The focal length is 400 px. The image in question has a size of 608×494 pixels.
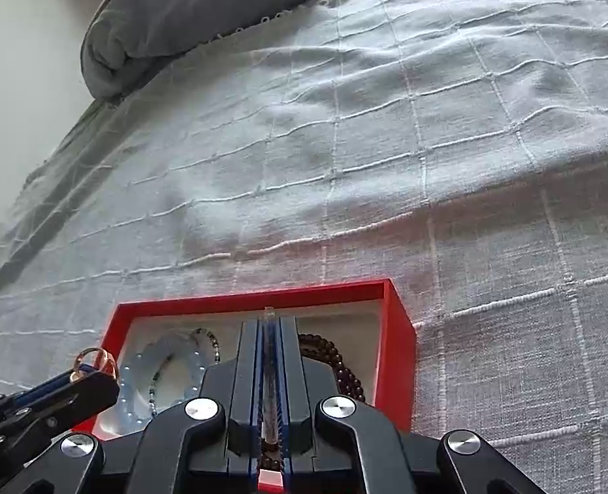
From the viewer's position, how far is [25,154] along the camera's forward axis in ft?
4.312

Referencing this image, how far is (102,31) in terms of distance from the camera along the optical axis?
0.634 m

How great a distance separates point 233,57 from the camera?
23.65 inches

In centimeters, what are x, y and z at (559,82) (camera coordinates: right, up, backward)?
(20.3, 12.4, -25.0)

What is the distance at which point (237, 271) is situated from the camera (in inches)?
11.58

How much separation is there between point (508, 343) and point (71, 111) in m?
1.906

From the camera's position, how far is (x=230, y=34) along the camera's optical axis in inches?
26.52

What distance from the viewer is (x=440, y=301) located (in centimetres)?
20.8

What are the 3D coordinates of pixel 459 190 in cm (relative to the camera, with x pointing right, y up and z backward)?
(9.3, 3.3, -22.7)

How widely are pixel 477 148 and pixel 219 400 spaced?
244mm

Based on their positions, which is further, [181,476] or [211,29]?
[211,29]

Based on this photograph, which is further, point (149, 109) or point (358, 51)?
point (149, 109)

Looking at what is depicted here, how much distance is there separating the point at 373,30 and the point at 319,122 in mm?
190

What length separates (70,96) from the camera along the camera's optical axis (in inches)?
60.54

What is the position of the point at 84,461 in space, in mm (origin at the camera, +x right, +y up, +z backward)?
(-40, -41, -60)

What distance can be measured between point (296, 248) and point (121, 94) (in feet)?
2.327

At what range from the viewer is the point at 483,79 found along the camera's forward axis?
29.2 cm

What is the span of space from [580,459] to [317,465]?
13.9 cm

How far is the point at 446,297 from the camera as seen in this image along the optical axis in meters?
0.207

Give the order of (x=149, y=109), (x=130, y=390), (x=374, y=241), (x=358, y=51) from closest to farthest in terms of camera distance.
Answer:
(x=130, y=390)
(x=374, y=241)
(x=358, y=51)
(x=149, y=109)

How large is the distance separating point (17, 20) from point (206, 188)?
171.0 centimetres

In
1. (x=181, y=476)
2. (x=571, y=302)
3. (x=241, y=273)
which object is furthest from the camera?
(x=241, y=273)

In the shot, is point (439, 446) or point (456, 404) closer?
point (439, 446)
